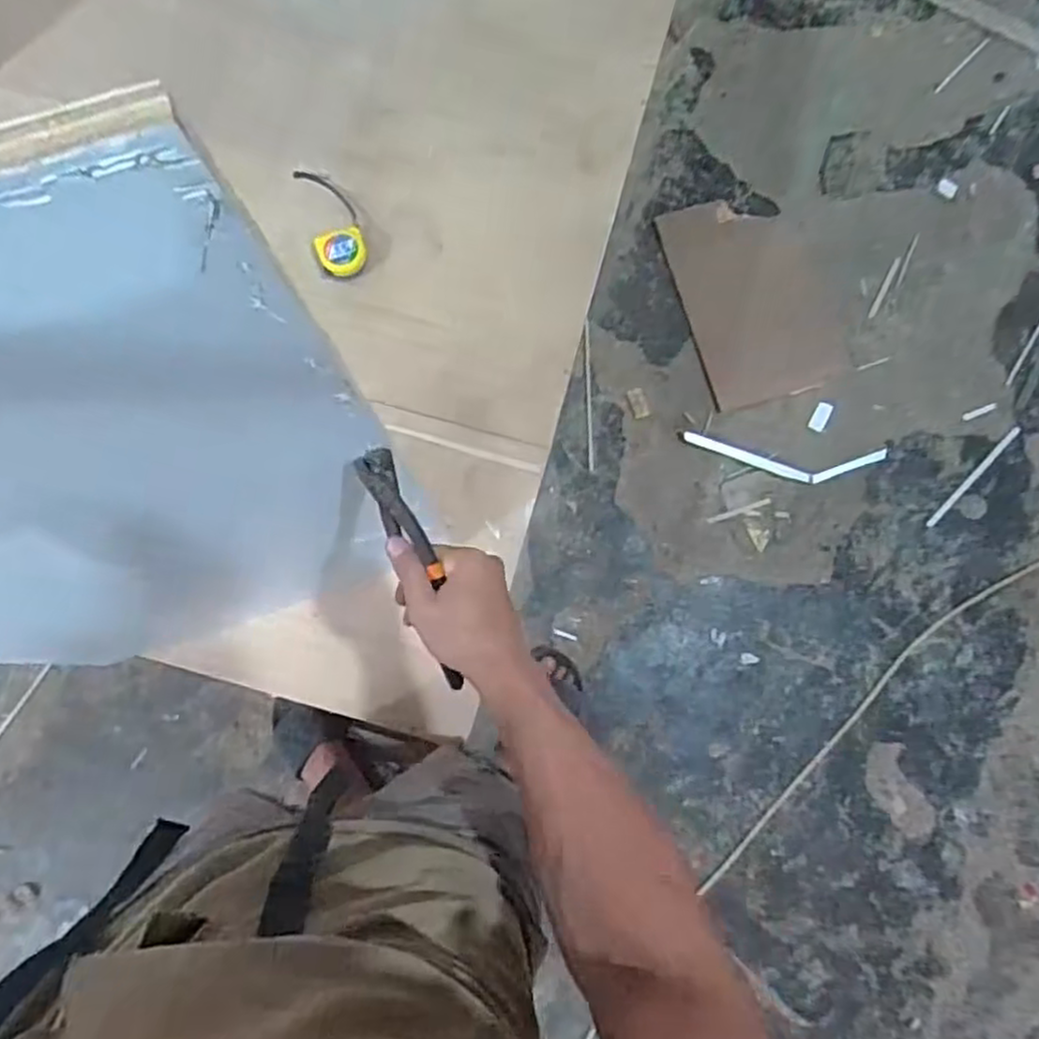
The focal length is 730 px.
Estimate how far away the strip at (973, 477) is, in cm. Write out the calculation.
Edges: (1019, 427), (927, 528)
Actual span ≈ 27.0 cm
Apparent span = √((1019 - 927)² + (528 - 427)²) = 137 px
Depth = focal length × actual span / apparent span = 730 × 27.0 / 137 = 143.9 cm
